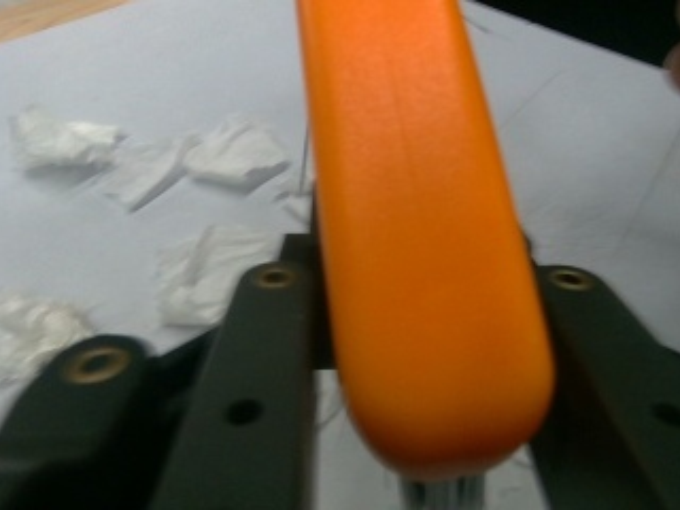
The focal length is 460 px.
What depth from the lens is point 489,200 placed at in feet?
0.244

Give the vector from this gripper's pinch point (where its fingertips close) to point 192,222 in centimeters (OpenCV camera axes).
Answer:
(-8.0, -1.1, 11.6)

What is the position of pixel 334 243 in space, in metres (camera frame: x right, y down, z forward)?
(-0.001, -0.002, 0.075)

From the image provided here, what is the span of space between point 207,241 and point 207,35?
0.204 m

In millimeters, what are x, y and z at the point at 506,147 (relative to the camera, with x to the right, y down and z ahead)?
(100, -64, 270)

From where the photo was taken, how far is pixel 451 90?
3.24 inches

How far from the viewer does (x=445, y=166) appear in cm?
7.7

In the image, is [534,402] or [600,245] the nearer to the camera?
[534,402]

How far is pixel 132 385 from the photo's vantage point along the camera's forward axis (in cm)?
6.1

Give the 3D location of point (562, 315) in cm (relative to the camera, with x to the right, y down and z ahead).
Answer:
(3.6, 1.0, 7.2)

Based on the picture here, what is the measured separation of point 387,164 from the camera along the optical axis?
7.8cm

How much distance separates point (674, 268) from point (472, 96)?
196 millimetres

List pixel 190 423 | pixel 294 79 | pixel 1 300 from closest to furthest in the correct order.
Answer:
1. pixel 190 423
2. pixel 1 300
3. pixel 294 79

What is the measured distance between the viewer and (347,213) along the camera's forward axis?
7.5 centimetres

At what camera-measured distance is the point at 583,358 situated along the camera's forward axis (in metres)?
0.062

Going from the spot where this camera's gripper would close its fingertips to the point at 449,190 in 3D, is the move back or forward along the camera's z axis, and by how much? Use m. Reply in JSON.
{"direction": "back", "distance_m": 0.032}

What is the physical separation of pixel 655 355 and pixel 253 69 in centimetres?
30.4

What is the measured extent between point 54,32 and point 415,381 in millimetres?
384

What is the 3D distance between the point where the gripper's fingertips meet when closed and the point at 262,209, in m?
0.133

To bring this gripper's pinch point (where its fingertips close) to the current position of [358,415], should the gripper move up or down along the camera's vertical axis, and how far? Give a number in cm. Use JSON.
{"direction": "down", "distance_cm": 2.8}

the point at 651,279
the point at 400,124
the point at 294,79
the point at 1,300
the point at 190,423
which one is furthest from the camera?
the point at 294,79

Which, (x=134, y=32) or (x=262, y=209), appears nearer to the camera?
(x=262, y=209)

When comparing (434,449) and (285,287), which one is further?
(285,287)

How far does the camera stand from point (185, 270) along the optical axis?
203 millimetres

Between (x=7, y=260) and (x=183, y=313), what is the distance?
0.084 meters

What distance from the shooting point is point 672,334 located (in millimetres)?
192

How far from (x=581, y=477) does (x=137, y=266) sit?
191 millimetres
